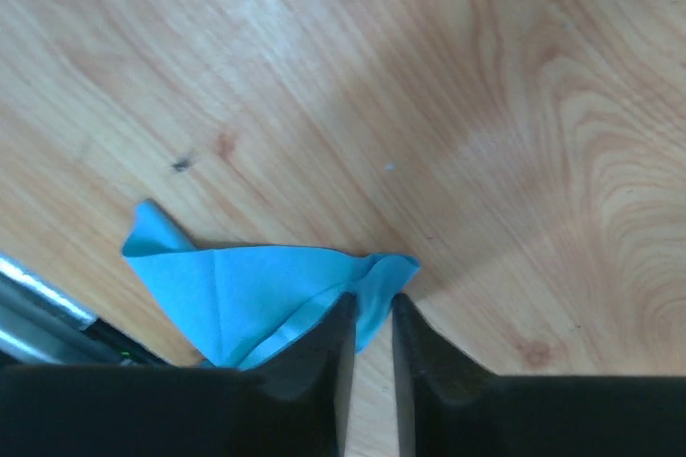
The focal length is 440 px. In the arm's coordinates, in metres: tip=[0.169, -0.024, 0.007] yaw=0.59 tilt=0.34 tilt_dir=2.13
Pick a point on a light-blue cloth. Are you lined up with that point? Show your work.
Light-blue cloth: pixel (245, 297)
Going straight down, the gripper lands at: (375, 300)
Offset right in the image ≈ -0.043 m
Offset up in the image ≈ 0.004 m
Image right, in the arm's axes = (cos(yaw), sin(yaw)) = (cos(0.59), sin(0.59)) = (0.831, 0.556)
Image up, in the arm's axes = (-sin(yaw), cos(yaw)) = (-0.556, 0.831)
Move = offset right × image right + offset up × image up = -0.043 × (0.831, 0.556) + 0.004 × (-0.556, 0.831) = (-0.038, -0.021) m
Target = tip + move = (0.169, -0.024) + (-0.038, -0.021) = (0.131, -0.045) m
Length of the move = √((-0.038)² + (-0.021)²) = 0.043 m
Lined up (within 0.02 m)? 0.043 ≥ 0.02, so no
